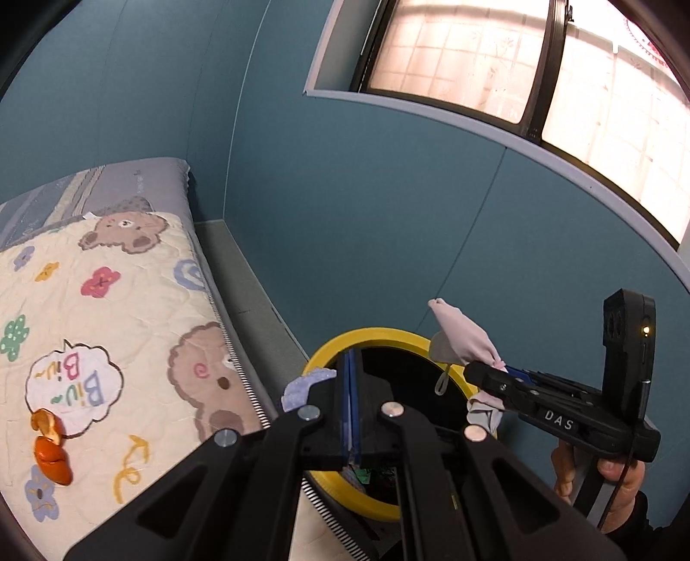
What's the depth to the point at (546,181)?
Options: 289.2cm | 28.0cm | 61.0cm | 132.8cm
28.0cm
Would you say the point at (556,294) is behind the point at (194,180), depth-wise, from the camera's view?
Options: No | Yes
No
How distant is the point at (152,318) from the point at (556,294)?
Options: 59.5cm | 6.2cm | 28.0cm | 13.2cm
59.5cm
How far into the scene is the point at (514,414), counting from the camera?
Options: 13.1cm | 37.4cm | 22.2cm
37.4cm
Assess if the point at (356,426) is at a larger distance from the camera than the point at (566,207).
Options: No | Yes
No
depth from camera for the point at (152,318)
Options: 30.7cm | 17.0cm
30.7cm
